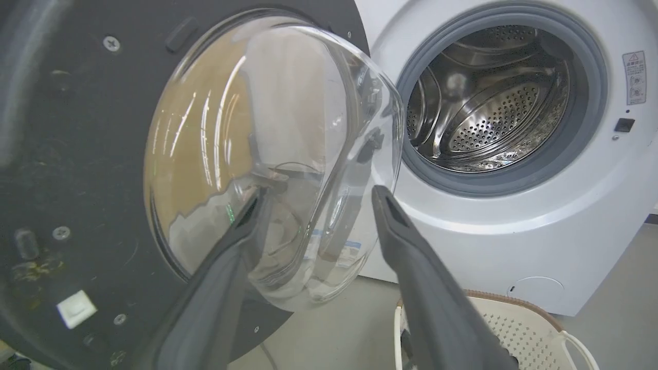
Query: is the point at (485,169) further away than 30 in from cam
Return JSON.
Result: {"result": false}
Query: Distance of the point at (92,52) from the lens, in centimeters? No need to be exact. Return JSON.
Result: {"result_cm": 13}
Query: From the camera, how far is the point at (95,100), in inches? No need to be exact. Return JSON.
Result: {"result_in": 5}
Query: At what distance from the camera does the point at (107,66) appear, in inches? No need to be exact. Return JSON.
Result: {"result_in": 5}
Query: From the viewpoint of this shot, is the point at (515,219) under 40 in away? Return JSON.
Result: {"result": true}
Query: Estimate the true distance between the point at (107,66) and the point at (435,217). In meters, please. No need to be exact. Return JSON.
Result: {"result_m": 0.58}
